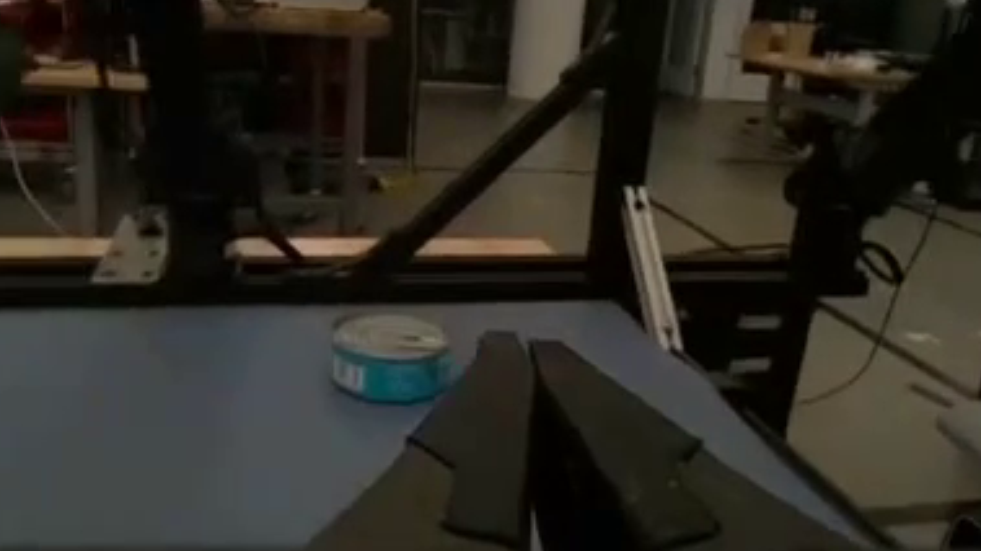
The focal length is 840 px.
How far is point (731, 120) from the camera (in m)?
5.201
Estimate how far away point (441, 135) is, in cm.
465.4
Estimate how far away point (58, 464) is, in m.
0.460
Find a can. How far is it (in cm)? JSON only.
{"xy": [389, 363], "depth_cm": 55.0}
